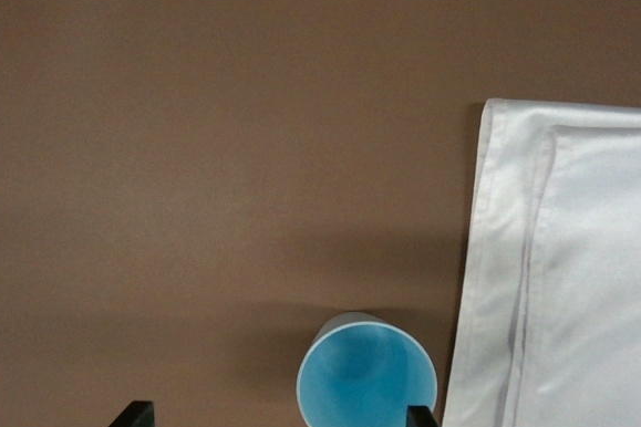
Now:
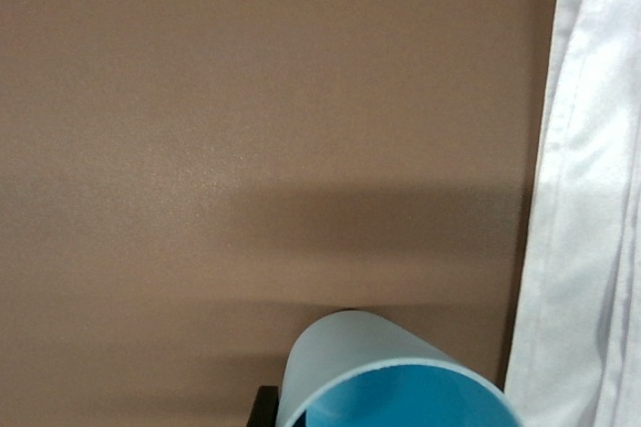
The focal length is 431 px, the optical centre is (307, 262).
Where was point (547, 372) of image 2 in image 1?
[477, 359]
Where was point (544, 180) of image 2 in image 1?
[473, 241]
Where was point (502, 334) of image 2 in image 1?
[449, 335]
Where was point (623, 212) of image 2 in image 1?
[522, 261]
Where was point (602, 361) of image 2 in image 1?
[511, 353]
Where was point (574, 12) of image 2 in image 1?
[486, 145]
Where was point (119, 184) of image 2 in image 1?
[216, 234]
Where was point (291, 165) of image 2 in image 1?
[321, 227]
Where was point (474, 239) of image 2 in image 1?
[431, 275]
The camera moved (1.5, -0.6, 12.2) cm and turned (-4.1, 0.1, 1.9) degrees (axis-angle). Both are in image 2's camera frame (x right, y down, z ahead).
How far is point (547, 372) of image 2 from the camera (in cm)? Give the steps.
Match in image 1: (477, 359)
Lens distortion: small
Corrected for the turn = (477, 359) rotated by (4.1, -0.1, -1.9) degrees = (477, 321)
Shift in x = 477 − 547 = -70 px
Pixels from centre = 477 − 307 = 170 px
Depth = (focal length × move right − pixels from centre × move ahead) ÷ shift = (431 × 1.5 − 170 × 12.2) ÷ (-70) = (646.5 − 2074) ÷ (-70) = -1427.5 ÷ (-70) = 20.4 cm
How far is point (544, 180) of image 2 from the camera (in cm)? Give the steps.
Match in image 1: (473, 241)
Lens distortion: small
Corrected for the turn = (473, 241) rotated by (4.1, -0.1, -1.9) degrees = (472, 204)
Shift in x = 472 − 544 = -72 px
Pixels from centre = 472 − 307 = 165 px
Depth = (focal length × move right − pixels from centre × move ahead) ÷ shift = (431 × 1.5 − 165 × 12.2) ÷ (-72) = (646.5 − 2013) ÷ (-72) = -1366.5 ÷ (-72) = 19.0 cm
